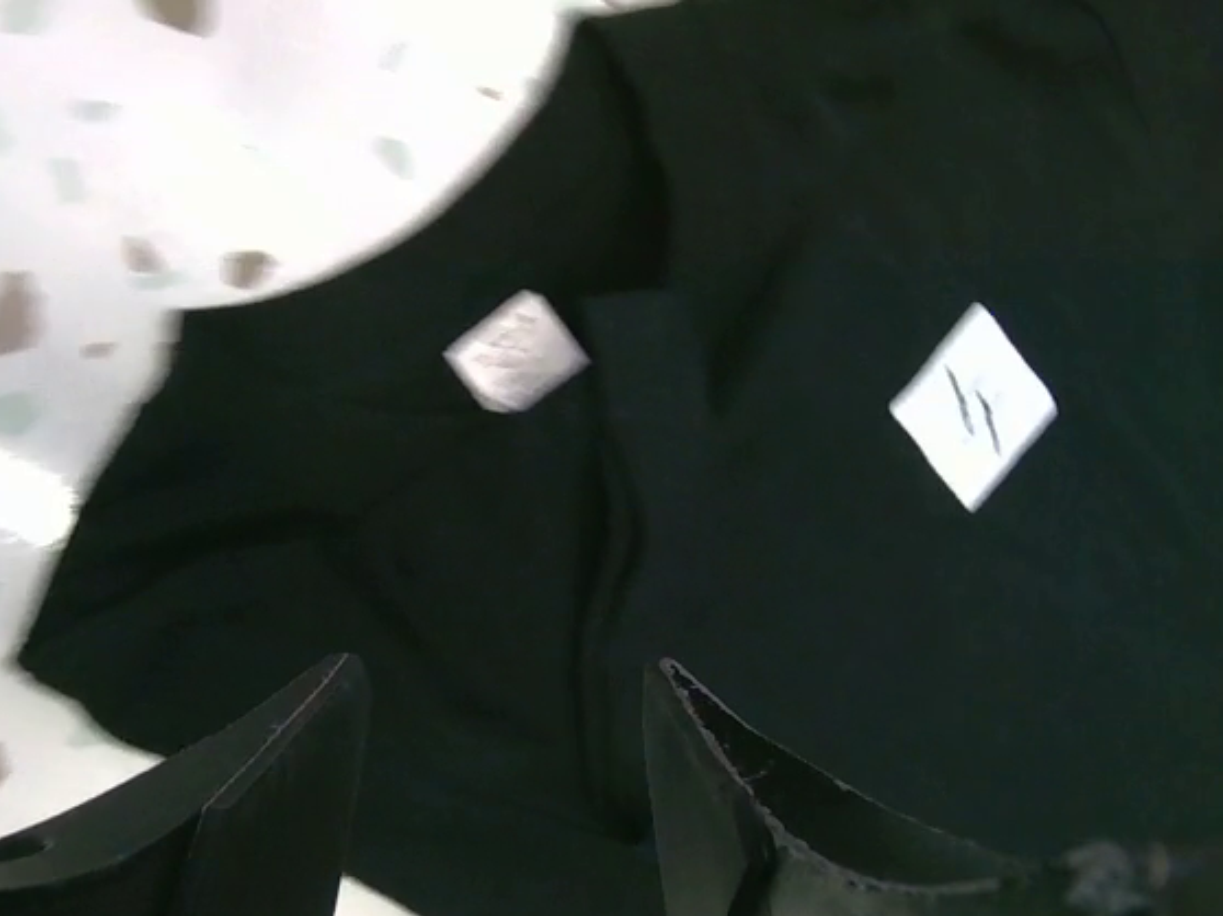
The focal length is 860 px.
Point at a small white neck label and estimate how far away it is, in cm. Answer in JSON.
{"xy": [976, 406], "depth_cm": 28.3}
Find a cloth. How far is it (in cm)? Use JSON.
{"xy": [888, 461], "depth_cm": 27.7}
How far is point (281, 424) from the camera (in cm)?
22.6
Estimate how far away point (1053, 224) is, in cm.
27.9
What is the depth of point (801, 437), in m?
0.263
